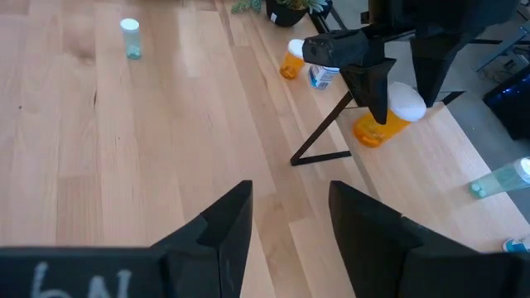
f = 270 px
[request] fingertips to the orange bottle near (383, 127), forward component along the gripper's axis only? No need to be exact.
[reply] 18 cm.
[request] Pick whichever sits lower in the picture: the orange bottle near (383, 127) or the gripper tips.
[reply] The gripper tips.
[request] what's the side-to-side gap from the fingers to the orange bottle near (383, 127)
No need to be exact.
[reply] Right: 12 cm.
